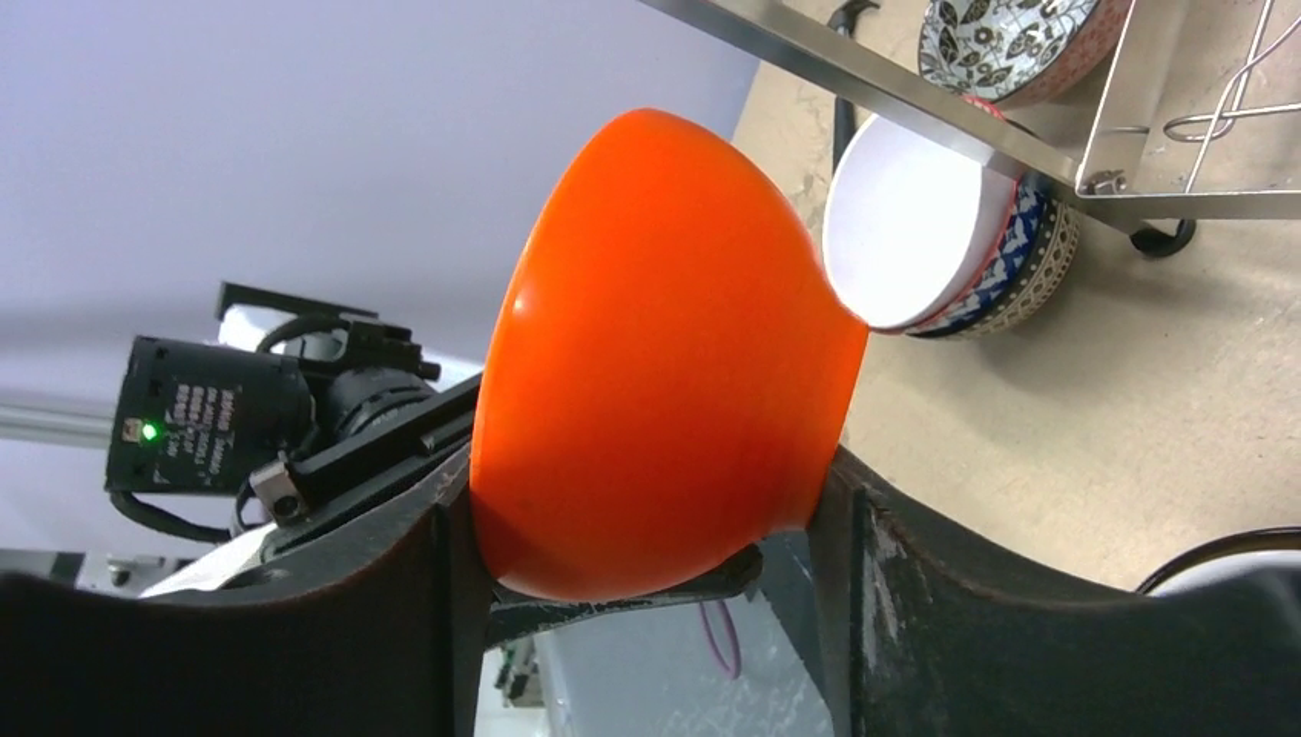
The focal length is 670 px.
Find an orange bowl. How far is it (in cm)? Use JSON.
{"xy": [675, 353], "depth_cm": 9.9}
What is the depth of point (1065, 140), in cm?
34.8
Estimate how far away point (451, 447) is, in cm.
19.4
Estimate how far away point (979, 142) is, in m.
0.233
